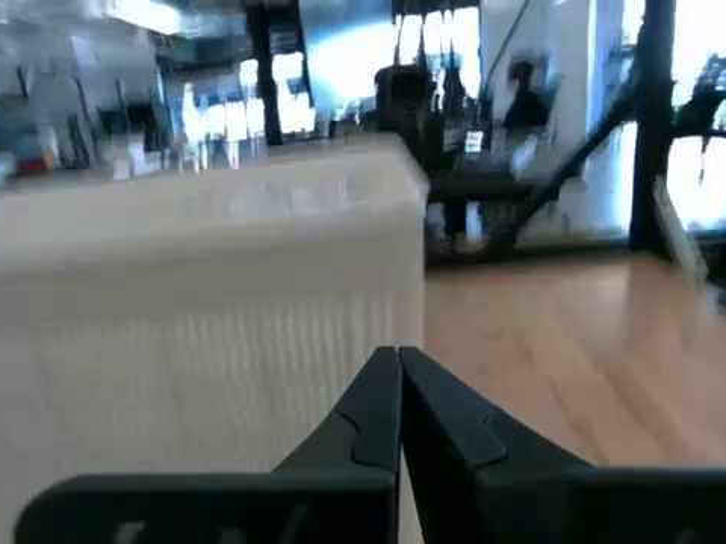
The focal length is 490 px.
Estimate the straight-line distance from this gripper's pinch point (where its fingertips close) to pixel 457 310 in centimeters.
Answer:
55.6

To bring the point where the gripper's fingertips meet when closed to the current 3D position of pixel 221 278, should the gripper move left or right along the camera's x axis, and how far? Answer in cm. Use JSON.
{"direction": "left", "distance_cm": 5.6}

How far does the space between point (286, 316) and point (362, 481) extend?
142 millimetres

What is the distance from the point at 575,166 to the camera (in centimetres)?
72.0

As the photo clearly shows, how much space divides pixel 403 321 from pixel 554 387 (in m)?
0.336

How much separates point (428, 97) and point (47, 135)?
3.895 meters

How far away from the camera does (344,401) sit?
79mm

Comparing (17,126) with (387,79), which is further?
(17,126)

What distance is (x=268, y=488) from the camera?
0.035 meters

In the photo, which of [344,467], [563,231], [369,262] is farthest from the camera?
[563,231]

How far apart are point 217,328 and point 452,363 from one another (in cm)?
38.6

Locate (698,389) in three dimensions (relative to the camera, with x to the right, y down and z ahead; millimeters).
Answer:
(294, 103, 434)

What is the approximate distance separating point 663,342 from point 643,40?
0.409m

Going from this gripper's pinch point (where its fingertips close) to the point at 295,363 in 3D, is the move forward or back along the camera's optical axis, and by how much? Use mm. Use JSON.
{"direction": "forward", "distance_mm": 71}

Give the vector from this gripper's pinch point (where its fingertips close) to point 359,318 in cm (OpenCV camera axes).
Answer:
(-0.8, -0.4, 6.7)

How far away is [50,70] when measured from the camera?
11.615ft

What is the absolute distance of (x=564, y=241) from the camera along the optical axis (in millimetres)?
800

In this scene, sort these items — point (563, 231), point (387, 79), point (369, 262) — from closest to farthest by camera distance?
point (369, 262) < point (387, 79) < point (563, 231)

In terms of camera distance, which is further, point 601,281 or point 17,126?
point 17,126

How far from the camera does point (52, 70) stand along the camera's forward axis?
11.628 feet

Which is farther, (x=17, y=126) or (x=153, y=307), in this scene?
(x=17, y=126)

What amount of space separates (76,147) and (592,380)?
4.080 m

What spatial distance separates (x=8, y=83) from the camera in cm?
344.0

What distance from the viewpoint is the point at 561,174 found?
0.728 m

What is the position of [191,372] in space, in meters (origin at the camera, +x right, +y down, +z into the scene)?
(-0.064, 0.038, 0.180)

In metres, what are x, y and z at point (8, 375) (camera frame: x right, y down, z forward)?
(-0.136, 0.040, 0.182)

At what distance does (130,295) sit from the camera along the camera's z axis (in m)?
0.171
